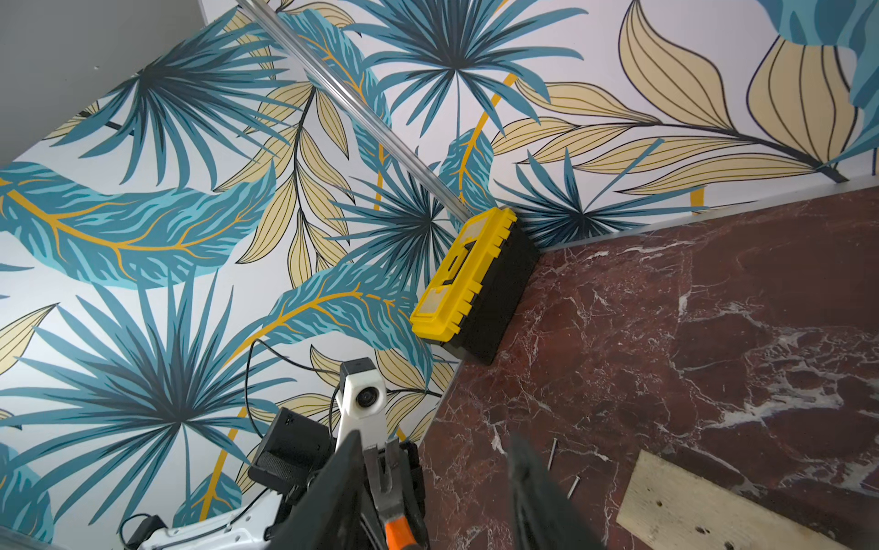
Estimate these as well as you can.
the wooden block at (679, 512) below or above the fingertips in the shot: below
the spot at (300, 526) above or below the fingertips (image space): below
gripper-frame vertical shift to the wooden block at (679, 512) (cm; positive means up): -24.9
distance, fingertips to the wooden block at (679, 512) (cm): 36.7
